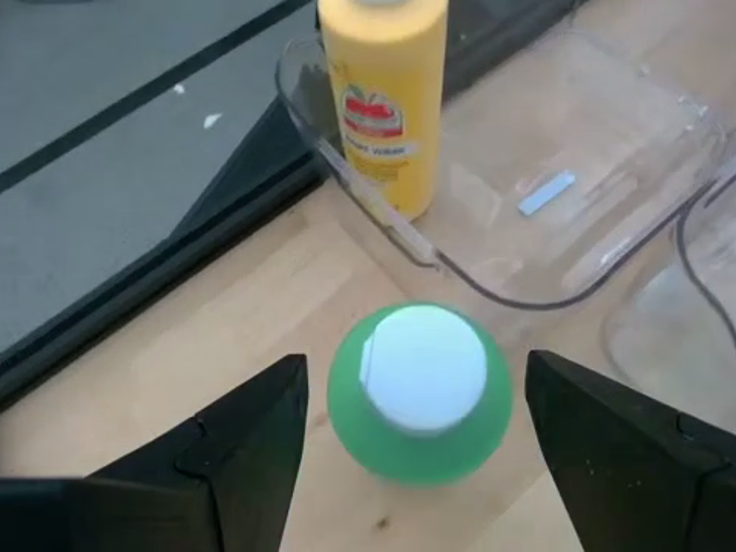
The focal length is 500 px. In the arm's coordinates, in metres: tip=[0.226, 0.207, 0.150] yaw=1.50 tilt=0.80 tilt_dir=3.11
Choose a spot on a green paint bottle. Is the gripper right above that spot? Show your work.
Green paint bottle: at (417, 402)
Spot straight below the gripper: (413, 367)
Gap right in the picture: about 0.001 m
Gap up in the picture: about -0.008 m
Picture right, in the arm's axes = (cos(yaw), sin(yaw)) = (cos(1.50), sin(1.50)) = (0.071, 0.997)
Picture up, in the arm's axes = (-sin(yaw), cos(yaw)) = (-0.997, 0.071)
Move = gap right * picture right + gap up * picture up = 0.001 * (0.071, 0.997) + (-0.008) * (-0.997, 0.071) = (0.008, 0.000) m
New position = tip + move = (0.226, 0.207) + (0.008, 0.000) = (0.234, 0.207) m
Distance to move = sqrt(0.008^2 + 0.000^2) = 0.008 m
Lined up (within 0.02 m)? 0.008 < 0.02, so yes
